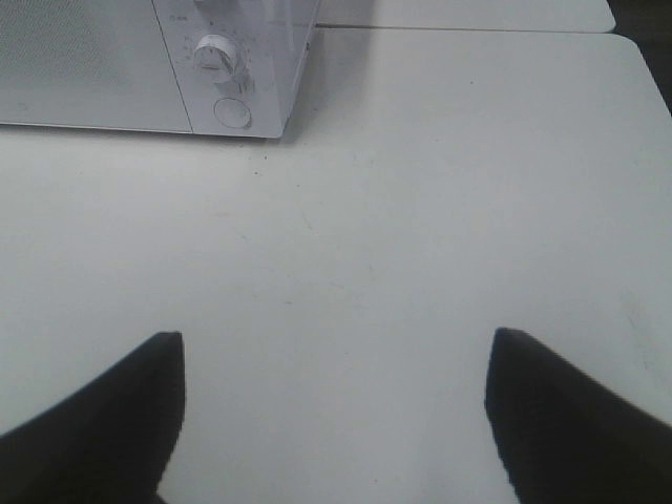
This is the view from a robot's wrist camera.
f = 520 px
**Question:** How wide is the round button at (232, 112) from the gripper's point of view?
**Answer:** 3.4 centimetres

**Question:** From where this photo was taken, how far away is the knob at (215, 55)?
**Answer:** 44.2 centimetres

